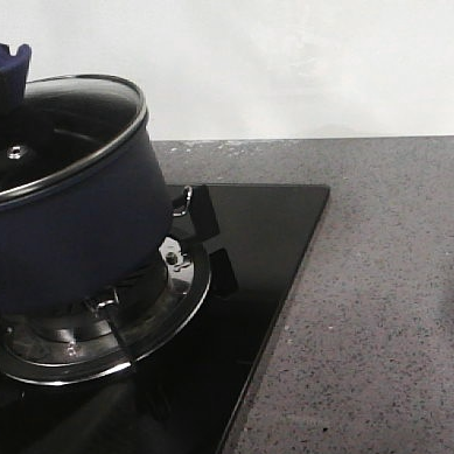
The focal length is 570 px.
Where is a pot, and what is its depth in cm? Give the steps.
Pixel: (51, 204)
Edges: (15, 109), (68, 303)
Size in the image = sqrt((68 - 15)^2 + (303 - 109)^2) = 201 px
Actual size ≈ 12.3 cm
Distance from the camera = focal length * actual size / size in the image = 570 * 12.3 / 201 = 34.9 cm
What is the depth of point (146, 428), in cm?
35.6
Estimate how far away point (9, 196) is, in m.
0.30
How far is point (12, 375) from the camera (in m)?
0.40
